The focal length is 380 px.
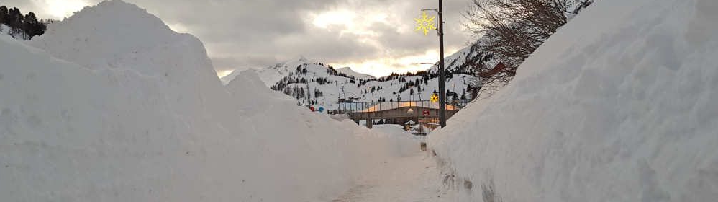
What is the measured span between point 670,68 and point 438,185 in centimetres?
776

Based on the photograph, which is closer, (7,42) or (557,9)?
(7,42)

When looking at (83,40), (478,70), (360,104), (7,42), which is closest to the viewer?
(7,42)

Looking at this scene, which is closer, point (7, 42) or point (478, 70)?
point (7, 42)

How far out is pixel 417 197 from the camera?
9183mm

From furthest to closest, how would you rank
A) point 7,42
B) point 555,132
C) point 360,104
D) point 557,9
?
1. point 360,104
2. point 557,9
3. point 7,42
4. point 555,132

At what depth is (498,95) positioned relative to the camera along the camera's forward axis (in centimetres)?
647

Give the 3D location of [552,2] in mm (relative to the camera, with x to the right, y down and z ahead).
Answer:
(5290, -2670, 10382)

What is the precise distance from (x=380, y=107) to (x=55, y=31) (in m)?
41.4

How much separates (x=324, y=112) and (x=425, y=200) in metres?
8.36

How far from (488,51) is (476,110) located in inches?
135

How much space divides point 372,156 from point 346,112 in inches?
1291

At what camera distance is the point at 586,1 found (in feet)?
33.6

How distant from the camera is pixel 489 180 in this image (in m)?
4.74

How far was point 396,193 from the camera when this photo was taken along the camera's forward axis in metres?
9.97

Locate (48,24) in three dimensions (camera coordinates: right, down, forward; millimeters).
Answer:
(-4930, -1204, 6097)

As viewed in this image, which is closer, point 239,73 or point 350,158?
point 239,73

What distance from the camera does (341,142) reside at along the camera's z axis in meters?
13.9

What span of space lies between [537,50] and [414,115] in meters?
40.3

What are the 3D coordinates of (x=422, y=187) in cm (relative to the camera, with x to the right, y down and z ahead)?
(174, 233, 1032)

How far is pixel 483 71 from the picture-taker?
11.8 metres

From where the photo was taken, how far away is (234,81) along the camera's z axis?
9.80 m

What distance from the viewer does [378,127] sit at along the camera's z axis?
44409 millimetres
